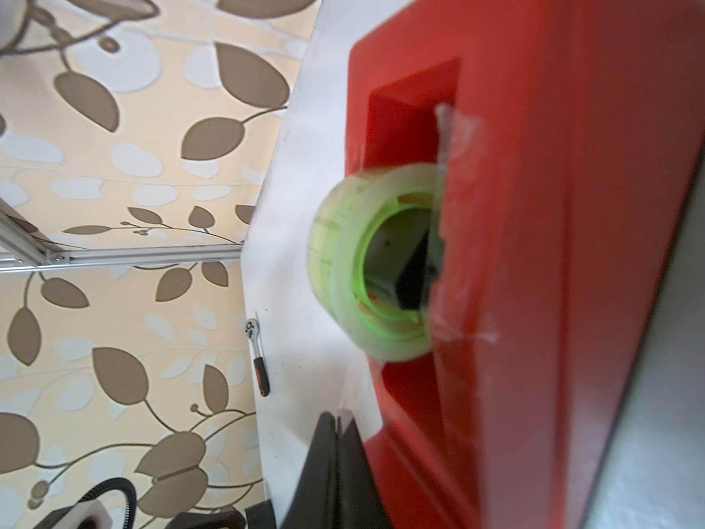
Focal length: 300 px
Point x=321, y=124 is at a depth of 26.3 cm.
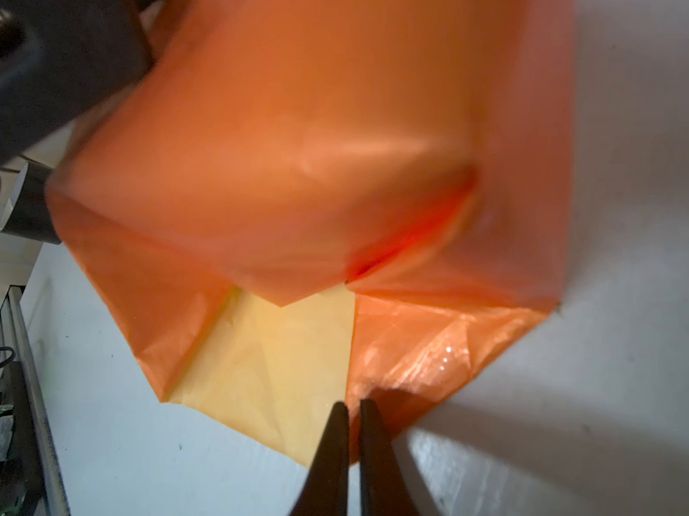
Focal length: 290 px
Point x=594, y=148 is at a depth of 7.6 cm.
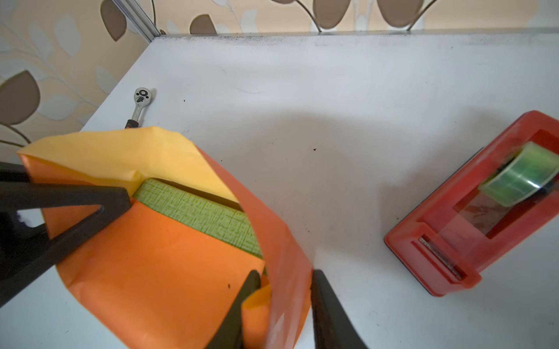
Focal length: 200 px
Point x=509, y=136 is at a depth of 15.3 cm.
